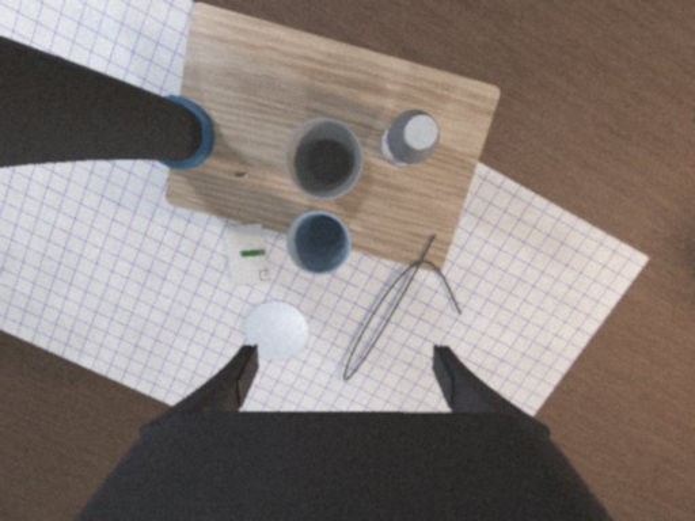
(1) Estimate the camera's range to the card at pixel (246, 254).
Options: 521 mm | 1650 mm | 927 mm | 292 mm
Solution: 521 mm
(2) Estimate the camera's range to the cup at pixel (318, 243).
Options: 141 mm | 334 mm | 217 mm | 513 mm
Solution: 513 mm
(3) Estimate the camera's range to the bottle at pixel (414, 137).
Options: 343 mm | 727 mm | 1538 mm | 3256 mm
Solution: 343 mm
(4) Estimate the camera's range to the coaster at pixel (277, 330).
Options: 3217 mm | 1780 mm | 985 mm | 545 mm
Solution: 545 mm
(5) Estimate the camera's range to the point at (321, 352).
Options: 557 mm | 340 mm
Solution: 557 mm
